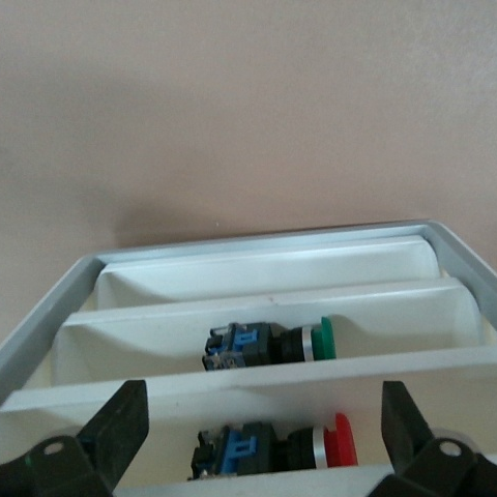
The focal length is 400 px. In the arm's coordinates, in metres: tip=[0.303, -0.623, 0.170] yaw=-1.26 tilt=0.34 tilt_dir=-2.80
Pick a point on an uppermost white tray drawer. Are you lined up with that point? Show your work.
Uppermost white tray drawer: at (266, 271)
Where the gripper would land: (264, 404)
Gap right in the picture ≈ -0.006 m
Gap up in the picture ≈ -0.017 m, after correcting for the viewing angle (in raw pixels, the point is above the landing spot)
Picture right, in the arm's axes = (cos(yaw), sin(yaw)) = (cos(-1.26), sin(-1.26)) = (0.306, -0.952)
Picture up, in the arm's axes = (-sin(yaw), cos(yaw)) = (0.952, 0.306)
Move = gap right · picture right + gap up · picture up = -0.006 · (0.306, -0.952) + (-0.017) · (0.952, 0.306) = (-0.018, 0.001) m
Goal = tip + move = (0.303, -0.623) + (-0.018, 0.001) = (0.285, -0.622) m
Distance to move = √((-0.018)² + 0.001²) = 0.018 m
Lined up (within 0.02 m)? 0.018 < 0.02, so yes
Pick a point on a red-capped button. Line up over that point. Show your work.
Red-capped button: at (276, 447)
Where the gripper would land: (264, 404)
Gap right in the picture ≈ 0.004 m
Gap up in the picture ≈ -0.040 m
Picture right, in the arm's axes = (cos(yaw), sin(yaw)) = (cos(-1.26), sin(-1.26)) = (0.306, -0.952)
Picture up, in the arm's axes = (-sin(yaw), cos(yaw)) = (0.952, 0.306)
Move = gap right · picture right + gap up · picture up = 0.004 · (0.306, -0.952) + (-0.040) · (0.952, 0.306) = (-0.037, -0.016) m
Goal = tip + move = (0.303, -0.623) + (-0.037, -0.016) = (0.266, -0.639) m
Distance to move = √((-0.037)² + (-0.016)²) = 0.040 m
Already lined up (within 0.02 m)? 0.040 ≥ 0.02, so no
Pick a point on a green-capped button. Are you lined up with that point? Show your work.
Green-capped button: at (270, 345)
Where the gripper would land: (264, 404)
Gap right in the picture ≈ -0.001 m
Gap up in the picture ≈ -0.025 m, after correcting for the viewing angle (in raw pixels, the point is above the landing spot)
Picture right, in the arm's axes = (cos(yaw), sin(yaw)) = (cos(-1.26), sin(-1.26)) = (0.306, -0.952)
Picture up, in the arm's axes = (-sin(yaw), cos(yaw)) = (0.952, 0.306)
Move = gap right · picture right + gap up · picture up = -0.001 · (0.306, -0.952) + (-0.025) · (0.952, 0.306) = (-0.024, -0.007) m
Goal = tip + move = (0.303, -0.623) + (-0.024, -0.007) = (0.279, -0.630) m
Distance to move = √((-0.024)² + (-0.007)²) = 0.025 m
Lined up (within 0.02 m)? 0.025 ≥ 0.02, so no
